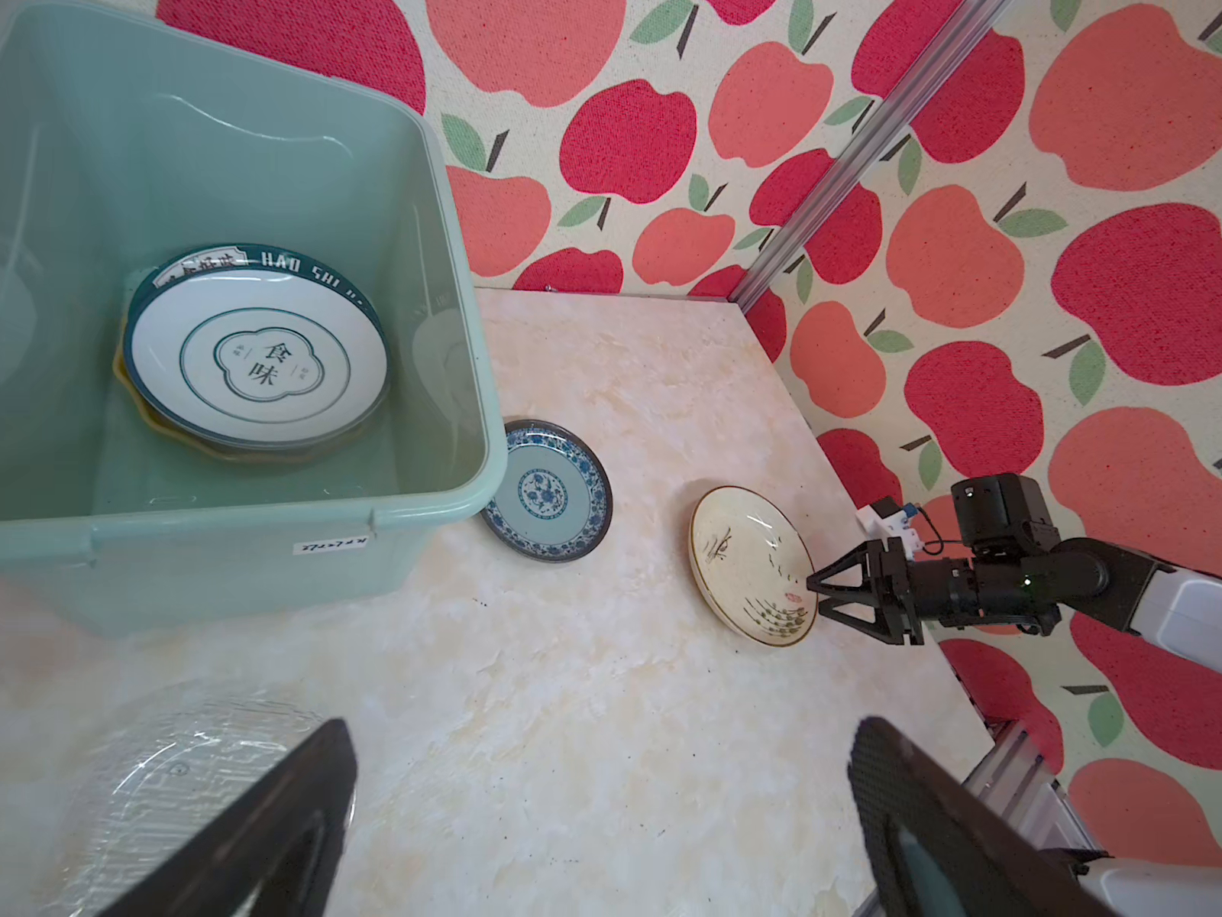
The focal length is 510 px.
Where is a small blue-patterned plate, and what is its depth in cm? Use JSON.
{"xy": [547, 513], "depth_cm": 52.0}
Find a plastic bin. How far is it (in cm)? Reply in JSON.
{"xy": [120, 141], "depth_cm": 37.8}
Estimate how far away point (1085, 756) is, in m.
0.645
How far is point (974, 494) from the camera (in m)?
0.504
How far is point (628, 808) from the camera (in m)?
0.419
